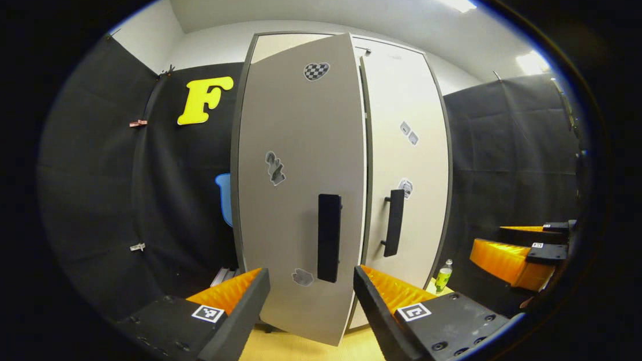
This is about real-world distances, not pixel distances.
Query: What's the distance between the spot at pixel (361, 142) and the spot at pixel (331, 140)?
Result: Approximately 4.6 centimeters.
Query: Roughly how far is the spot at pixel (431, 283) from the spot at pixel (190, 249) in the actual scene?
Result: Straight line: 120.3 centimeters.
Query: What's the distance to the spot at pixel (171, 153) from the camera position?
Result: 70.8 centimeters.
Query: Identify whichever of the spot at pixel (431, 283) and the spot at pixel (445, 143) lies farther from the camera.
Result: The spot at pixel (431, 283), it's more distant.
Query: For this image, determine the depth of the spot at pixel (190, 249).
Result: 75.5 centimeters.
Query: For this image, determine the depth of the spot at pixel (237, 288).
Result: I'd estimate 9.7 centimeters.
